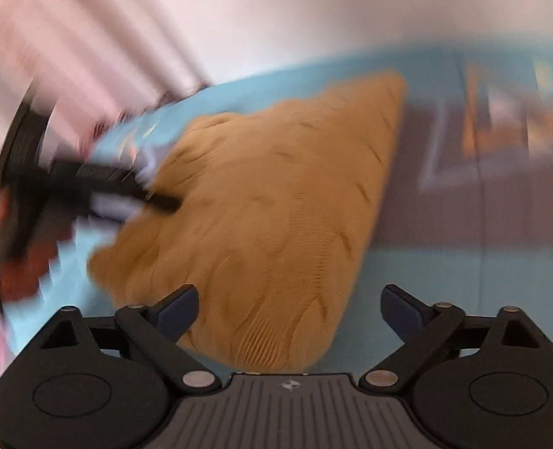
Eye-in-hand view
- the spot at (407, 410) camera distance: 47 mm.
- depth margin the spot at (487, 101) over the spot at (472, 199): 42 mm.
- depth of the spot at (354, 306): 198 mm.
- the spot at (514, 77) distance from lens: 236 mm.
- the spot at (440, 296) or the spot at (370, 49) in front: The spot at (440, 296).
